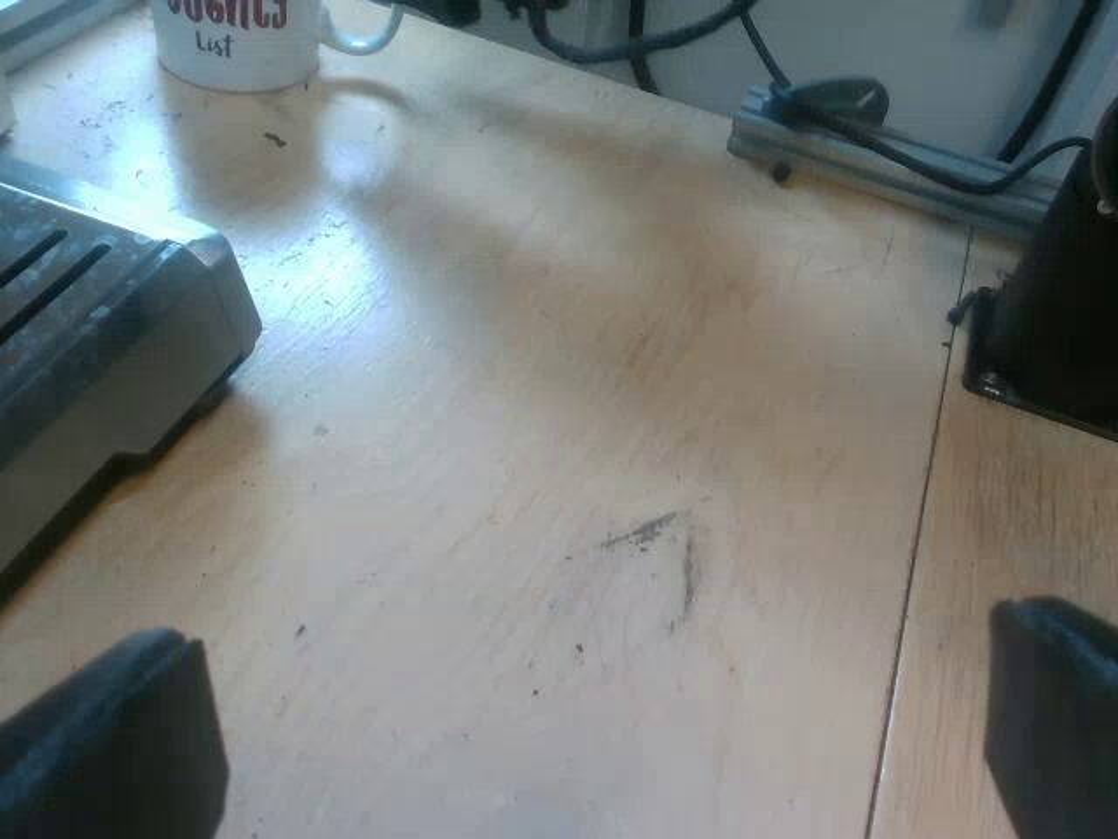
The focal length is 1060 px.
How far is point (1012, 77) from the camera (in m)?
1.223
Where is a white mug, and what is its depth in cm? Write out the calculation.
Location: (234, 42)
Opposite edges: (158, 47), (385, 47)
Apparent size = 385 - 158 = 227 px
Actual size ~ 11.3 cm
Distance = focal length * actual size / apparent size = 1060 * 11.3 / 227 = 52.8 cm
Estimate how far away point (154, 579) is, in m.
0.323
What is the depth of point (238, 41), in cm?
51.4
